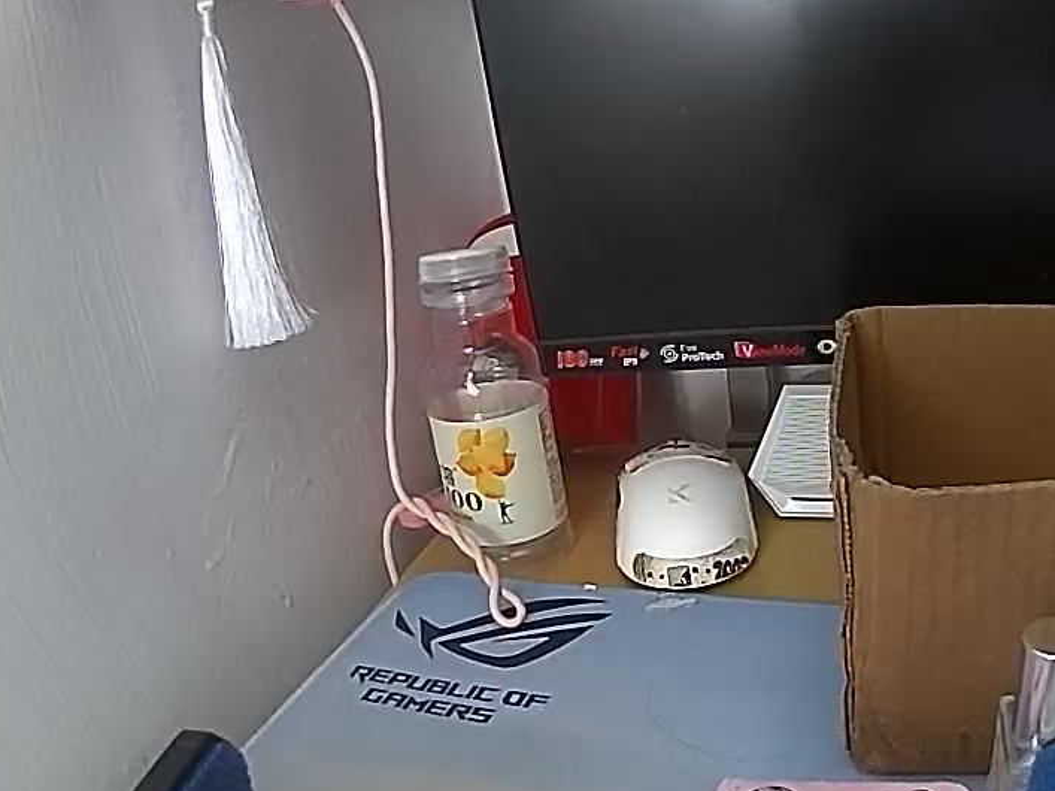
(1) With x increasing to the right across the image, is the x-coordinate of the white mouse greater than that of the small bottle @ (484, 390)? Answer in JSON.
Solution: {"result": "yes"}
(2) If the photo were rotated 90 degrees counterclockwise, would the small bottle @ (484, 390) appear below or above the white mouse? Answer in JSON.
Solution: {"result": "below"}
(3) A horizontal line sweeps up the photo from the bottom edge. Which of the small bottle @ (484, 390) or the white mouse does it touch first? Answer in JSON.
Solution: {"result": "the white mouse"}
